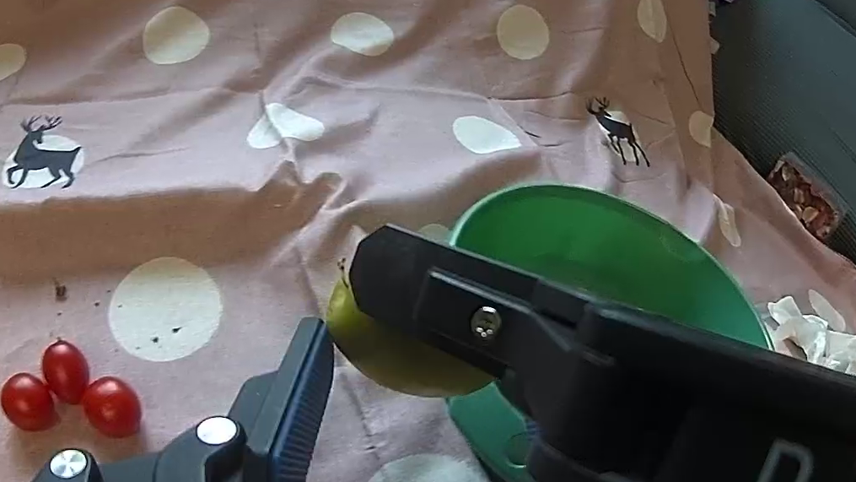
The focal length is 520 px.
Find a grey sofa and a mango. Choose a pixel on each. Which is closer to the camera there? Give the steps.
Grey sofa: pixel (817, 49), depth ~ 63.7 cm
Mango: pixel (404, 361), depth ~ 10.8 cm
Comparison: 10.8 < 63.7
Closer to the camera: mango
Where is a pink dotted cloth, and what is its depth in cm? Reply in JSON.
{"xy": [261, 91], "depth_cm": 43.8}
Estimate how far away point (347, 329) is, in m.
0.11
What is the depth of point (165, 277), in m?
0.27
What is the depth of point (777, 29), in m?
0.68
